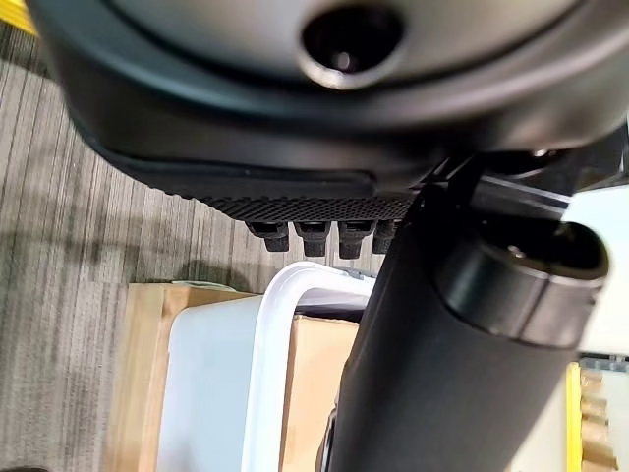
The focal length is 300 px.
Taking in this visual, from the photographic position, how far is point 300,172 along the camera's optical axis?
60 millimetres

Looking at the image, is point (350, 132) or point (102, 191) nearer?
point (350, 132)

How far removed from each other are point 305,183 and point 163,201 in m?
0.655

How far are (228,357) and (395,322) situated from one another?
13.12 inches

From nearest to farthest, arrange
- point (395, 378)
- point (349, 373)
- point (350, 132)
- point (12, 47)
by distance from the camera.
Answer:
1. point (350, 132)
2. point (395, 378)
3. point (349, 373)
4. point (12, 47)

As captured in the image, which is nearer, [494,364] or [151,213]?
[494,364]

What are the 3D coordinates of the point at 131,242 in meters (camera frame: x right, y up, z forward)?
(-0.381, 0.010, 0.572)

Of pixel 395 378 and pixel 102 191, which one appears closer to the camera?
pixel 395 378

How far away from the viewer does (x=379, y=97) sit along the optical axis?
0.046m

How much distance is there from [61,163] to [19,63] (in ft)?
0.539

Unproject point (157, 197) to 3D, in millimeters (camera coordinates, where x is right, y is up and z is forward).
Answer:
(-352, 103, 610)

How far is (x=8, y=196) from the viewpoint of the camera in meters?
0.447

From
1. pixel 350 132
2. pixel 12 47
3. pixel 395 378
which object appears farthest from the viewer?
pixel 12 47

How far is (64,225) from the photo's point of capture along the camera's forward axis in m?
0.498

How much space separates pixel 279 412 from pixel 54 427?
0.450m

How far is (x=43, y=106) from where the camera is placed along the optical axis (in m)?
0.487

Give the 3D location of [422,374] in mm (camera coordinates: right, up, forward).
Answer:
(22, -29, 69)

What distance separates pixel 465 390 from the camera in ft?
0.216

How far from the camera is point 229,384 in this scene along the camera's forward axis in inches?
13.56

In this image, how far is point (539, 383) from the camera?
0.203ft

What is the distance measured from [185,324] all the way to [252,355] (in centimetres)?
19.2

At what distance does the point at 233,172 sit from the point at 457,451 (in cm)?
8.6

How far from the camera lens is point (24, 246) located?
460 mm
